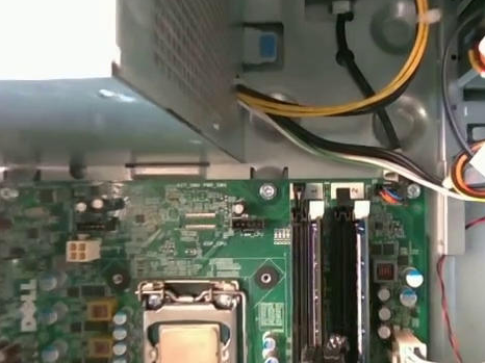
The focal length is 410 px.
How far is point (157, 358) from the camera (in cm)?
20.2
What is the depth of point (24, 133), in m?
0.121
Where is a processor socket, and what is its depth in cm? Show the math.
Position in the image: (189, 347)
Opposite edges: (157, 358), (221, 358)
Size in pixels = 221 - 157 = 64 px
Real size ≈ 3.1 cm
Distance = focal length · real size / size in pixels = 410 · 3.1 / 64 = 19.9 cm
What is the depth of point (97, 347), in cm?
20.3
